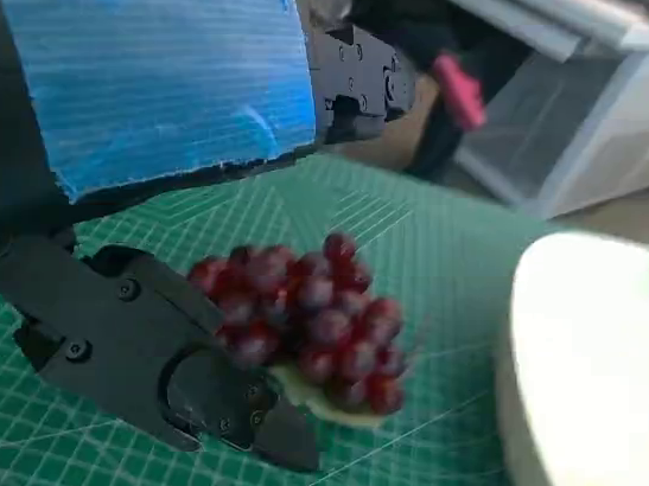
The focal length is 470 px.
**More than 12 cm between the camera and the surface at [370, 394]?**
Yes.

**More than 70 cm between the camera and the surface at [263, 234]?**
No.

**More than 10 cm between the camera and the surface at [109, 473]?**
Yes.

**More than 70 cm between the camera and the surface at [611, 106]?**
Yes.

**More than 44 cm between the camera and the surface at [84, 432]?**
No.

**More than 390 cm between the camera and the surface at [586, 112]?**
No.

